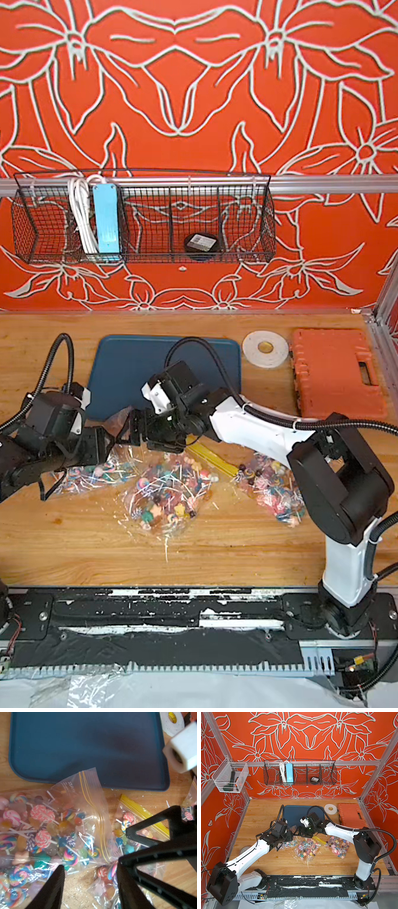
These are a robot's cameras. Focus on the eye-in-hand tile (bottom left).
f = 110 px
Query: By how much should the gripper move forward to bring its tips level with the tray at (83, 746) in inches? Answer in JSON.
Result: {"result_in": 8.2}
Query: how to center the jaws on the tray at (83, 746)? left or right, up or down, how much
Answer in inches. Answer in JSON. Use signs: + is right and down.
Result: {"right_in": -0.5, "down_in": -3.6}
